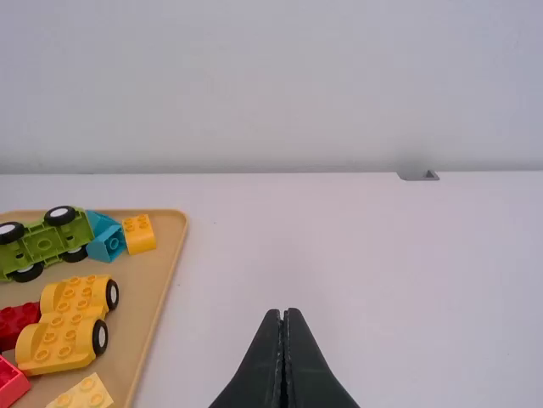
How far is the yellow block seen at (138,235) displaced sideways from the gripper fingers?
16.4 cm to the left
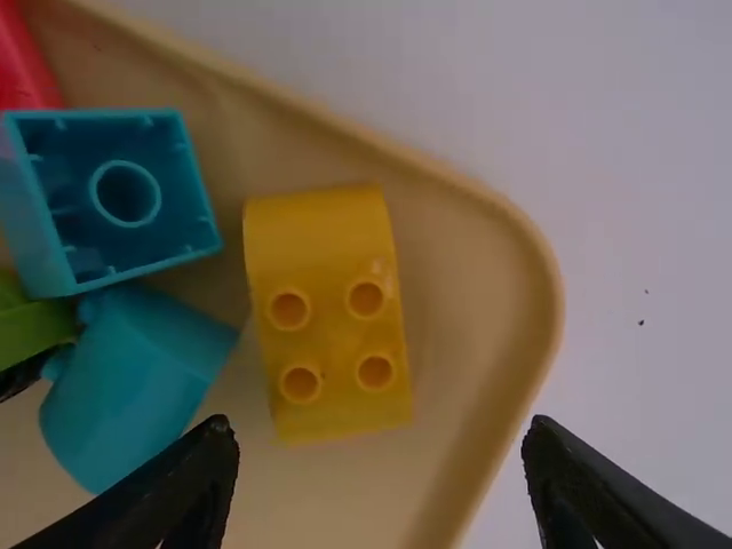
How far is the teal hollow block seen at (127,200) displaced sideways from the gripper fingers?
5.3 cm to the left
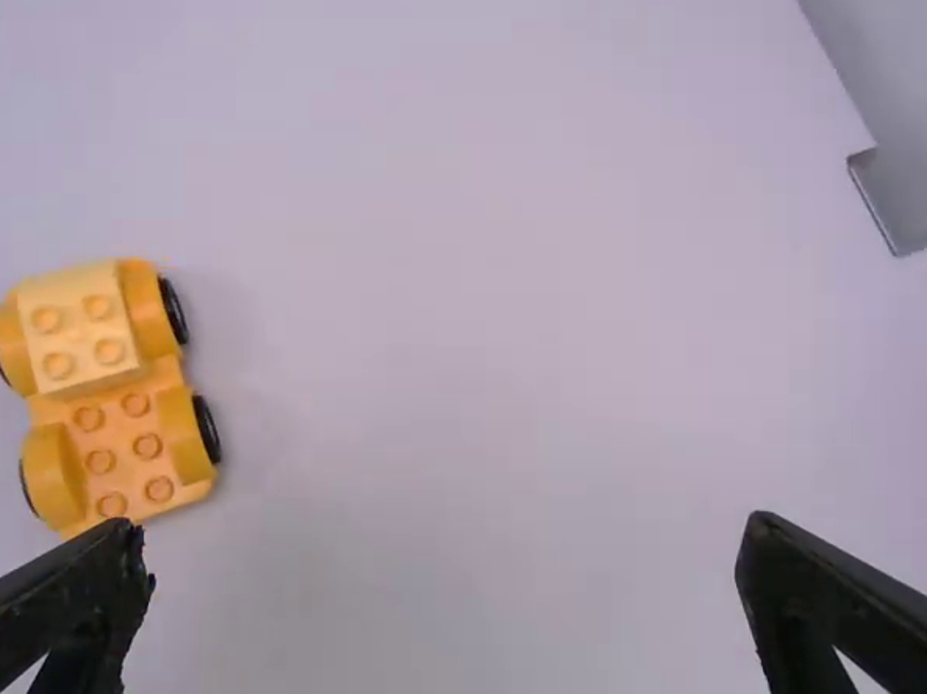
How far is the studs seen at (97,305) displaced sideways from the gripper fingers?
11.6 cm to the left
